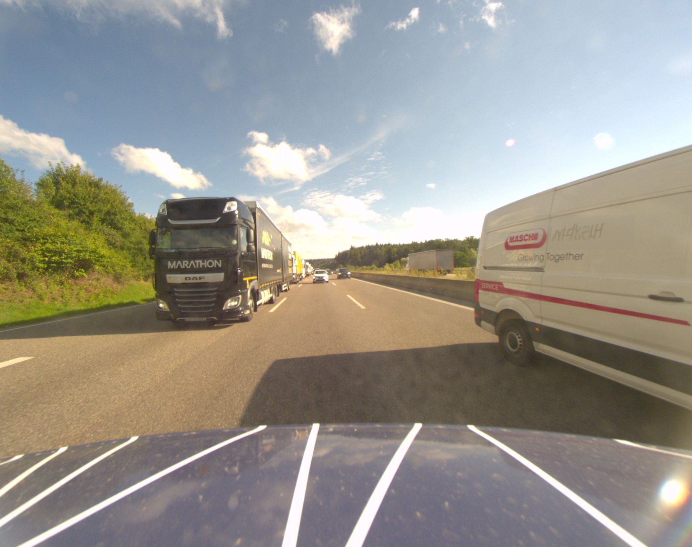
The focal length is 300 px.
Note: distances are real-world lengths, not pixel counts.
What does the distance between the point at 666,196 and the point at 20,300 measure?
21301mm

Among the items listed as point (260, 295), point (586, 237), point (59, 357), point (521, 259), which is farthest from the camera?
point (260, 295)

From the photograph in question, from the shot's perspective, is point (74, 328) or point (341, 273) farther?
point (341, 273)

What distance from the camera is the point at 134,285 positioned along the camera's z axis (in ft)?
75.7

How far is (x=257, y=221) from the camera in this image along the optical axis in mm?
10256

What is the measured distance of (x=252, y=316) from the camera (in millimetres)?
9212

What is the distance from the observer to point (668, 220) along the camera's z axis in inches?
121

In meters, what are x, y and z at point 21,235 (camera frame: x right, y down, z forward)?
(-18.56, -2.18, 15.49)

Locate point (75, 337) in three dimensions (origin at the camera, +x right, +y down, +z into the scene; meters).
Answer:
(-7.44, 1.78, 7.61)

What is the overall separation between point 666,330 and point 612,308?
48 centimetres

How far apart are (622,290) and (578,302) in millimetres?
439

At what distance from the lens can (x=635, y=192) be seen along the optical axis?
139 inches

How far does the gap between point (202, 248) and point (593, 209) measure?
9173 mm

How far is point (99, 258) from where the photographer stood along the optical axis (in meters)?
18.5

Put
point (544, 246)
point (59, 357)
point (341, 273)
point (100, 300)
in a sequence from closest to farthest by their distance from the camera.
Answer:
1. point (544, 246)
2. point (59, 357)
3. point (100, 300)
4. point (341, 273)

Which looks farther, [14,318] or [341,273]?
[341,273]

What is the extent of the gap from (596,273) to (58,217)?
29.7 m

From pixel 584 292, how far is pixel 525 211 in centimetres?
151

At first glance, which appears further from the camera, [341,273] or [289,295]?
[341,273]

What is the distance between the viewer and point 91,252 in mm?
18172

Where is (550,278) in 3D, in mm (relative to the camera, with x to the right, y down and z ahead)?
(2560, 67, 4120)

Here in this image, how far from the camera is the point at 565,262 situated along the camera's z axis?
389 cm

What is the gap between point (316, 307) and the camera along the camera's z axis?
13.1 m
